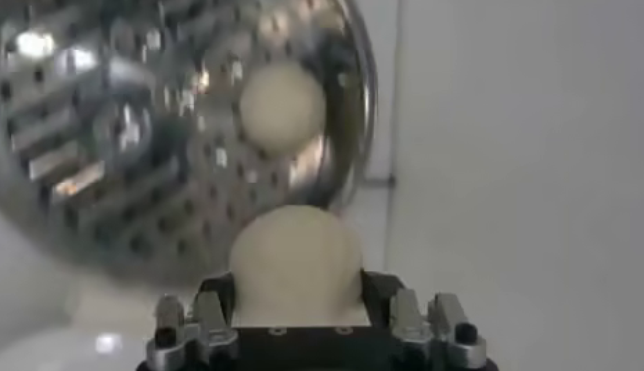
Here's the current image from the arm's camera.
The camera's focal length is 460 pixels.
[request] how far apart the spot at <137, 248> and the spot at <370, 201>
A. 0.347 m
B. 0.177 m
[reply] A
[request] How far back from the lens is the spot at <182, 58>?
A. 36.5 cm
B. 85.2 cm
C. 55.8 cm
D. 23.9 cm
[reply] A
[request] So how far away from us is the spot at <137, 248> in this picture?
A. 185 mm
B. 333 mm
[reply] B
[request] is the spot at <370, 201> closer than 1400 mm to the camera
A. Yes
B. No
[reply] A
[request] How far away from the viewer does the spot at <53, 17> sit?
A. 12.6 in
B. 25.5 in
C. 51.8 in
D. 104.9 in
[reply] A
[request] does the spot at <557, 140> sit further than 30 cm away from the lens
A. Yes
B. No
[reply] A
